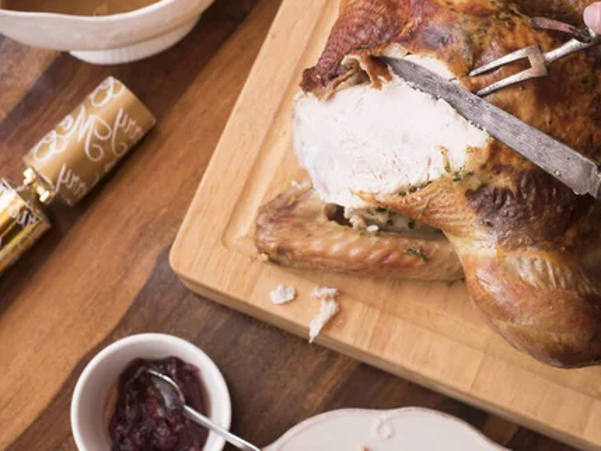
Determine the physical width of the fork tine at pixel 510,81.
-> 6 mm
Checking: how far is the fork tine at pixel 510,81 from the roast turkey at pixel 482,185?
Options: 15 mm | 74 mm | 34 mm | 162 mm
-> 74 mm
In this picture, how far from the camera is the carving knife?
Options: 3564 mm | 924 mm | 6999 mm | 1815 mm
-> 924 mm
